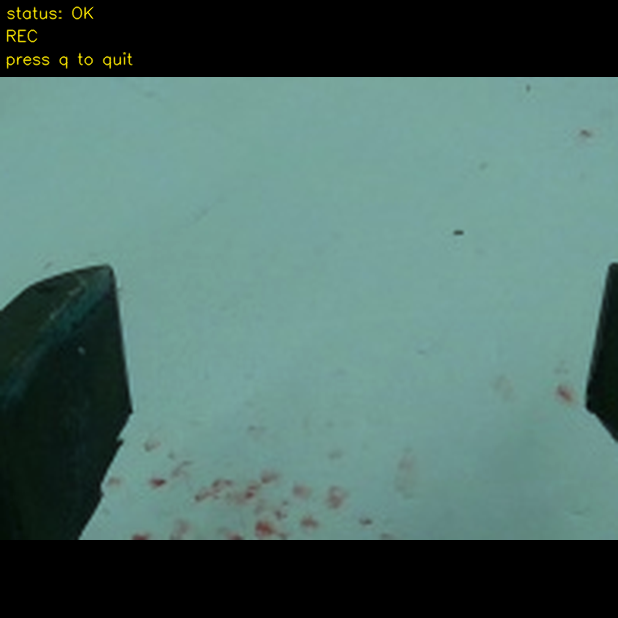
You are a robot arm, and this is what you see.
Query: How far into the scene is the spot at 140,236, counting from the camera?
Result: 9.1 in
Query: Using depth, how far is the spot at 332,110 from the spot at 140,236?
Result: 3.3 in
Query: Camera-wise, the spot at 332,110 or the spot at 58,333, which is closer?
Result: The spot at 58,333
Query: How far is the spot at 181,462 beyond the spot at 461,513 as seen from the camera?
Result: 0.9 in
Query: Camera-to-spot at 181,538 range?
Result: 6.2 in
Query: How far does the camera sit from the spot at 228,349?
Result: 7.5 in
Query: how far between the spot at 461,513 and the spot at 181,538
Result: 2.5 in
